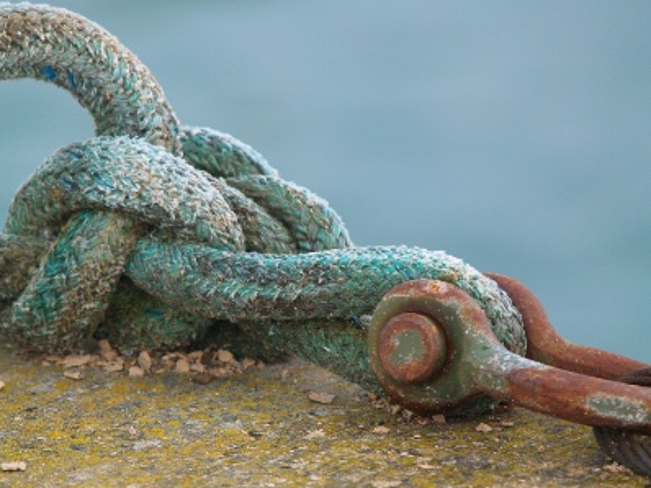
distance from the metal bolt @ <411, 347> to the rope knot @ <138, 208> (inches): 5.9
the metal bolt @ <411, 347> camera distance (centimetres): 72.7
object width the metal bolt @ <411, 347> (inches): 1.1
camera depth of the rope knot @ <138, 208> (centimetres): 80.4
